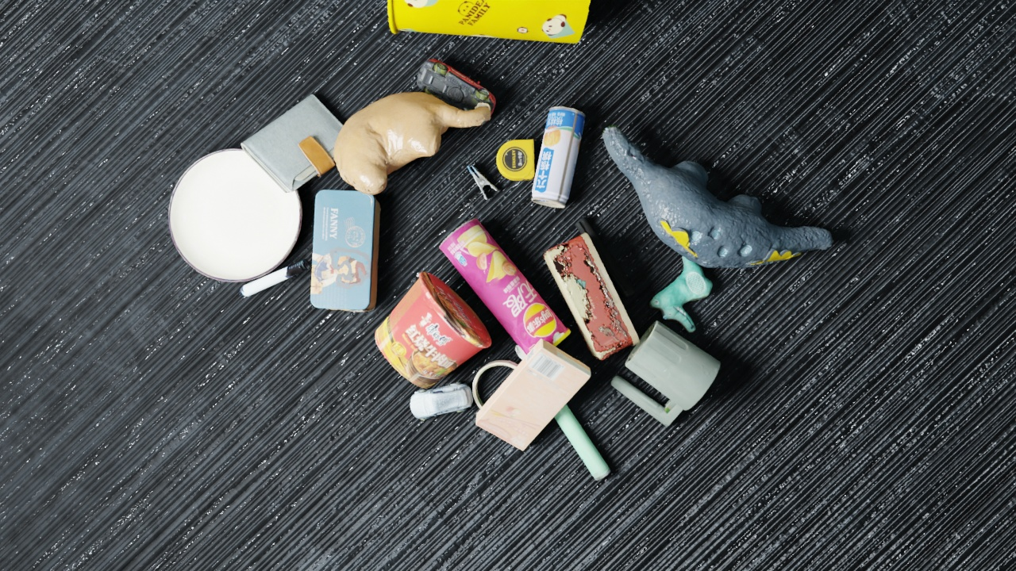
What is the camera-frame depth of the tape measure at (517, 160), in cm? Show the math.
Edge pixels: (515, 139), (515, 181)
Real size across the line of sight ~ 6.0 cm
Size in the image = 181 - 139 = 42 px
Focal length ~ 730 px
Distance = focal length * real size / size in the image = 730 * 6.0 / 42 = 104.3 cm
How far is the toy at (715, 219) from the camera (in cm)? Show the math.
Edge pixels: (602, 131), (830, 247)
Real size across the line of sight ~ 35.4 cm
Size in the image = sqrt((830 - 602)**2 + (247 - 131)**2) = 256 px
Distance = focal length * real size / size in the image = 730 * 35.4 / 256 = 100.9 cm
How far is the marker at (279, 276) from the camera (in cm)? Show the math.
Edge pixels: (240, 293), (311, 262)
Real size across the line of sight ~ 11.0 cm
Size in the image = sqrt((311 - 240)**2 + (293 - 262)**2) = 77 px
Distance = focal length * real size / size in the image = 730 * 11.0 / 77 = 104.3 cm
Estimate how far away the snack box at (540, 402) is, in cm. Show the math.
Edge pixels: (565, 352), (491, 433)
Real size across the line of sight ~ 15.1 cm
Size in the image = sqrt((565 - 491)**2 + (433 - 352)**2) = 110 px
Distance = focal length * real size / size in the image = 730 * 15.1 / 110 = 100.2 cm
